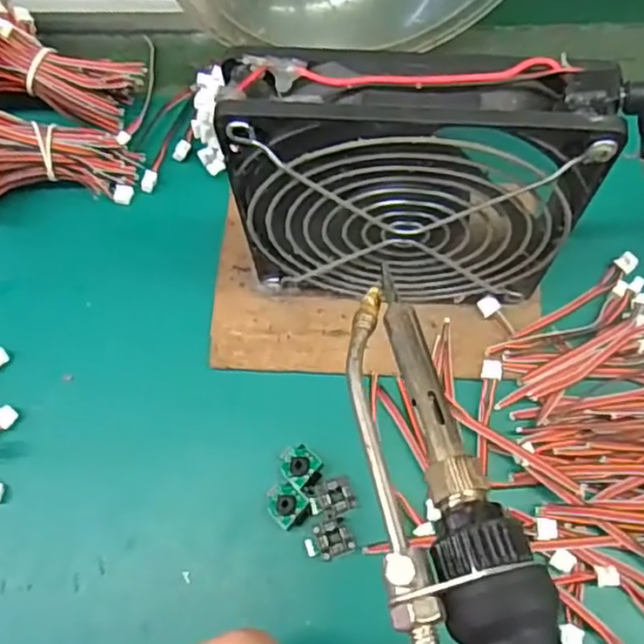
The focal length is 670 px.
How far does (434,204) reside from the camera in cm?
22.7

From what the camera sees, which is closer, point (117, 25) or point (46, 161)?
point (46, 161)

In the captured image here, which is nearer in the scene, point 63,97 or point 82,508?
point 82,508

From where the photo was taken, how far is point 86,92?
32.8cm

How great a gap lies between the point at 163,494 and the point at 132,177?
0.15 metres

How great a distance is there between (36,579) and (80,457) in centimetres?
4.9

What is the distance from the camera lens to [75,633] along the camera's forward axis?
0.835 ft

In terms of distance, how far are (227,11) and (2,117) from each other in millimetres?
115

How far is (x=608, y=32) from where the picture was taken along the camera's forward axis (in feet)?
1.16

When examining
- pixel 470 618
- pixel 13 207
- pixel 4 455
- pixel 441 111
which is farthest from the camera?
pixel 13 207

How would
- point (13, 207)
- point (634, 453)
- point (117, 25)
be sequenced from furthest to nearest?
point (117, 25) → point (13, 207) → point (634, 453)

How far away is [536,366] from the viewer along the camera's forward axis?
0.919 ft

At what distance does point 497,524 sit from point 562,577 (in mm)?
142

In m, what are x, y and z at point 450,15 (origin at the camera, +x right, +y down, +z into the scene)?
(0.062, -0.149, 0.323)

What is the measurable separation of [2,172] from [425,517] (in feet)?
0.78

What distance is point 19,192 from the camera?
326 millimetres

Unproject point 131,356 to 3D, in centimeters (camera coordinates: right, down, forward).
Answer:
(-8.4, 1.5, 29.6)

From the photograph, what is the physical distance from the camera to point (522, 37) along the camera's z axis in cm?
35.3

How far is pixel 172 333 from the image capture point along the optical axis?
297mm

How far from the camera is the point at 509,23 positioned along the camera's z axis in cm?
35.6

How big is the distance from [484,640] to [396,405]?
0.514 ft

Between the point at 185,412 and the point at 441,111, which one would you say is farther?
the point at 185,412

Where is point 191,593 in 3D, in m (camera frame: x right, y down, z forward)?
(-0.050, 0.105, 0.259)
